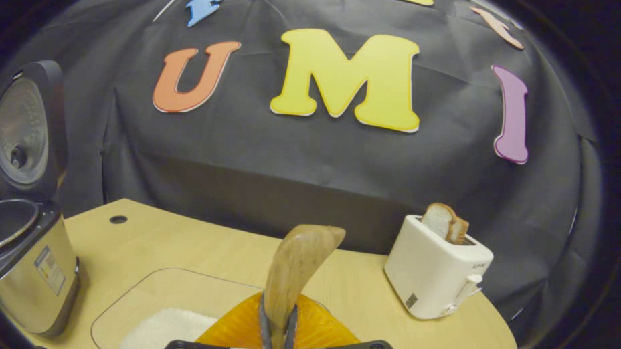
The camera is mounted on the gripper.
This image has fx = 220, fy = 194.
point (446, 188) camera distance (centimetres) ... 44
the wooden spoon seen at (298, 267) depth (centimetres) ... 10
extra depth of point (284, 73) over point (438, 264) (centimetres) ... 23
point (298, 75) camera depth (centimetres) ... 49
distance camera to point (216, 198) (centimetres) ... 55
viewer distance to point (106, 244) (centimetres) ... 28
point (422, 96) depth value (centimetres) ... 43
